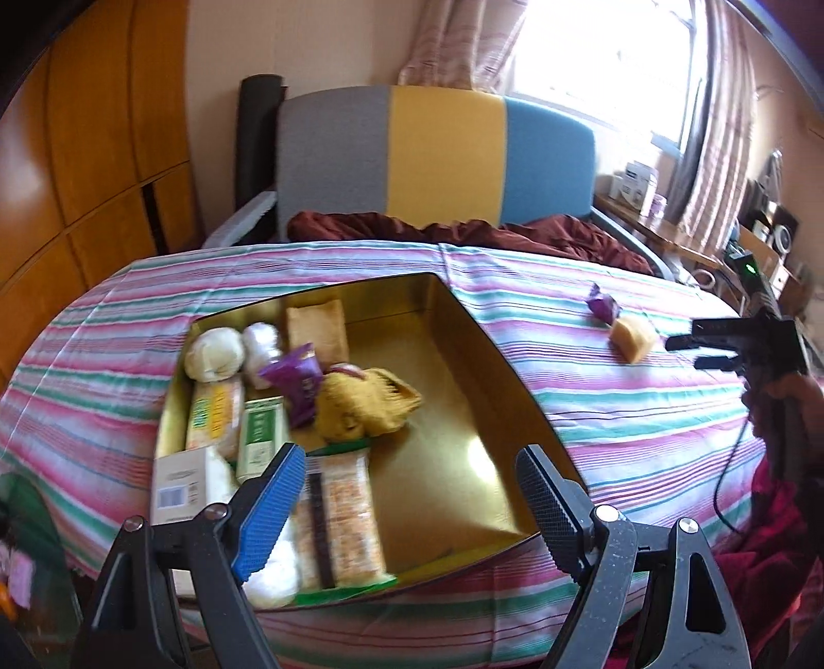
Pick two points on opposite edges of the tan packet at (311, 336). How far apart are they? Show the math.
Real size ≈ 5.6 cm
Edge pixels: (288, 340), (346, 331)
Size in the image = √((346 - 288)² + (340 - 331)²) = 59 px
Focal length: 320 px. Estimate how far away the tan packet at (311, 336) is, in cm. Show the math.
Distance = focal length × real size / size in the image = 320 × 5.6 / 59 = 30.4 cm
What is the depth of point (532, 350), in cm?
33.2
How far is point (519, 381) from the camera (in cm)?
22.7
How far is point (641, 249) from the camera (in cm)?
72.8
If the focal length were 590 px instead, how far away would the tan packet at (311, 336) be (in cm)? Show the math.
Distance = focal length × real size / size in the image = 590 × 5.6 / 59 = 56.0 cm
